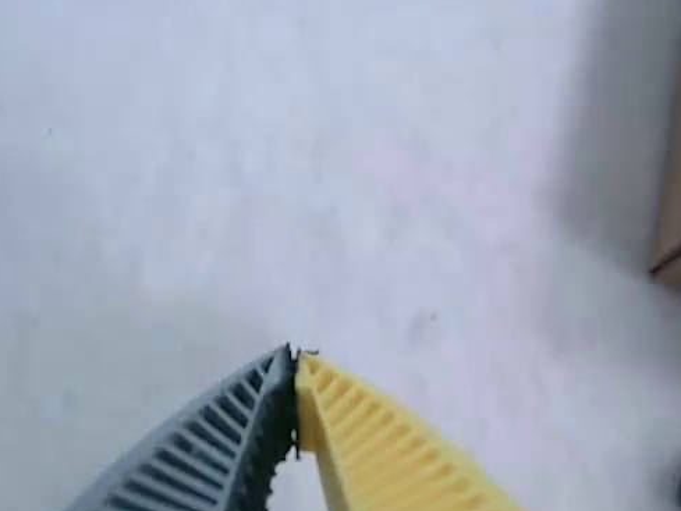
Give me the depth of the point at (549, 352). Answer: 16.8 cm
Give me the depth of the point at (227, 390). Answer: 11.1 cm
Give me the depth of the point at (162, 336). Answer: 17.2 cm
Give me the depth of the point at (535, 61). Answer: 20.0 cm
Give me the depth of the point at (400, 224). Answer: 18.2 cm
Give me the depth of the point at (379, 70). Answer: 20.1 cm
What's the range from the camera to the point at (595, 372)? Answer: 16.6 cm
